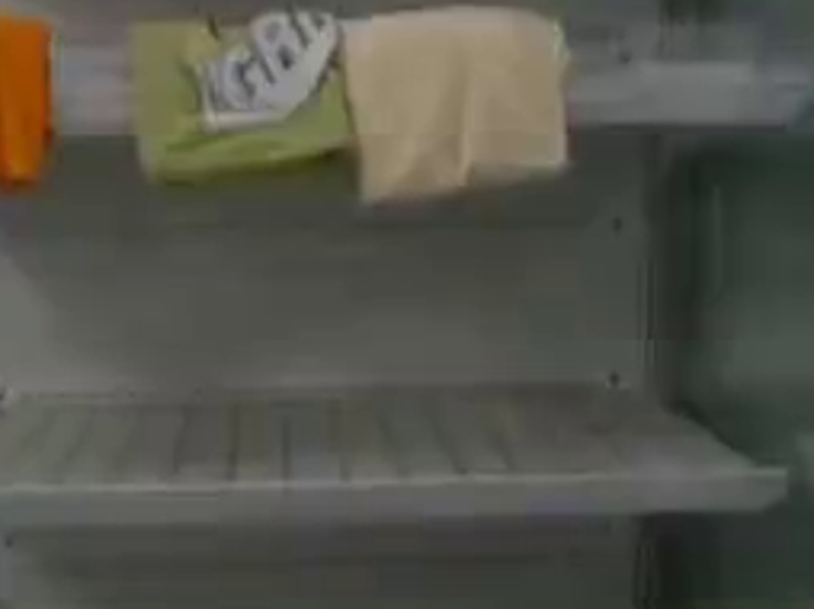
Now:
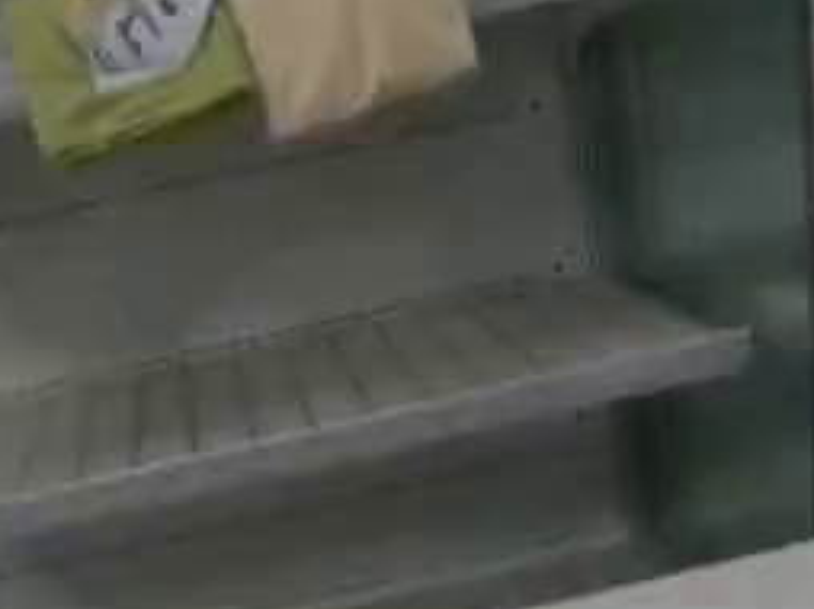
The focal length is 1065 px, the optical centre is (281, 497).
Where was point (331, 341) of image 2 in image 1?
[381, 406]
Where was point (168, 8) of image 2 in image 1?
[285, 60]
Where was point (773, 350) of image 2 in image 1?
[807, 496]
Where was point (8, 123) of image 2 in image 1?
[115, 137]
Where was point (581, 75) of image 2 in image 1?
[669, 201]
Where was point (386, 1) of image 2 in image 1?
[492, 95]
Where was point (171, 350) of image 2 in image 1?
[227, 385]
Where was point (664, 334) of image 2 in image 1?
[702, 459]
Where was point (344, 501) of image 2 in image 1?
[364, 563]
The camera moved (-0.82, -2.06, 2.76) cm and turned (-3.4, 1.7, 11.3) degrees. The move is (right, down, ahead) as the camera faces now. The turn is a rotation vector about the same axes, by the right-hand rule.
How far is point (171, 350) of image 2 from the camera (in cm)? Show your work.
In image 1: (227, 385)
Lens distortion: small
With the camera's turn undone = (227, 385) rotated by (3.4, -1.7, -11.3) degrees = (168, 337)
Disparity in y = 337 - 350 = -13 px
Pixels from centre = 337 - 497 = -160 px
Depth = (focal length * move down - pixels from centre * move ahead) / disparity = (1065 * (-2.06) - (-160) * 2.76) / (-13) = (-2193.9 - (-441.6)) / (-13) = -1752.3 / (-13) = 134.8 cm
